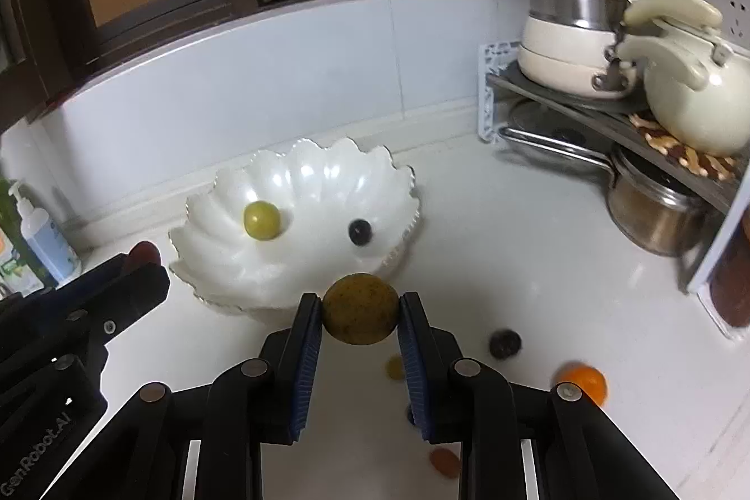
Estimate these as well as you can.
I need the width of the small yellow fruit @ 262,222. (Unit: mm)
45

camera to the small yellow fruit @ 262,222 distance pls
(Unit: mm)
393

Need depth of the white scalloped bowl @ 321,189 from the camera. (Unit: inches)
18

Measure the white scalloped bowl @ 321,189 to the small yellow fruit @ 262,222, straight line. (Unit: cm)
10

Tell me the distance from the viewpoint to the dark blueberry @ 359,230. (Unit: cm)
38

